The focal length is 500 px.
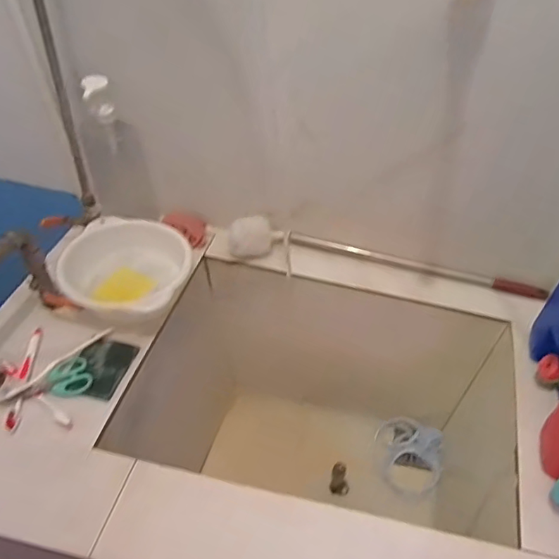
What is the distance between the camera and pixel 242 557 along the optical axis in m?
0.598

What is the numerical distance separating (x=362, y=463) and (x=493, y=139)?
73.1 centimetres

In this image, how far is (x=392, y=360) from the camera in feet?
3.462

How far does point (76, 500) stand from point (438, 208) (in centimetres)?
70.0

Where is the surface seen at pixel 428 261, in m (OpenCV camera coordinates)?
(0.278, -0.032, 0.903)

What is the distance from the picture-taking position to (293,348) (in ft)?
3.552

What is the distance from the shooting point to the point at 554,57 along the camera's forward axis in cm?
68.9

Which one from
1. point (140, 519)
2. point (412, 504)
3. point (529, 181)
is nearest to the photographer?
point (140, 519)

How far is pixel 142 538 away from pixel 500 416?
1.899 feet

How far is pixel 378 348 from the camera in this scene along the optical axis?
3.447 ft

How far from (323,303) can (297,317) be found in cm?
6.5

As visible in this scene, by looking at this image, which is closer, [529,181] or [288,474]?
[529,181]

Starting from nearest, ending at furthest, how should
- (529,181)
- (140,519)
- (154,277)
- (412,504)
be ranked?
(140,519), (529,181), (154,277), (412,504)

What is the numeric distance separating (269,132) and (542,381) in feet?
2.017

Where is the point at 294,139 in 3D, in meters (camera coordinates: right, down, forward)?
(0.030, -0.236, 0.874)

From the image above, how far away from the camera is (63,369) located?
0.768 metres

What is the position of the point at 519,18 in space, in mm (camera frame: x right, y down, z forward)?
(323, -347, 665)

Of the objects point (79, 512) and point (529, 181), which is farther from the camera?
point (529, 181)

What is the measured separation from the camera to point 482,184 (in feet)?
2.673

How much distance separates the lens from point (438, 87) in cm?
74.6

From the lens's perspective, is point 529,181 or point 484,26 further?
point 529,181

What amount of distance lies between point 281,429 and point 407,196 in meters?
0.599

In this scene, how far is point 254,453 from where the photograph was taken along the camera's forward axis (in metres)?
1.111
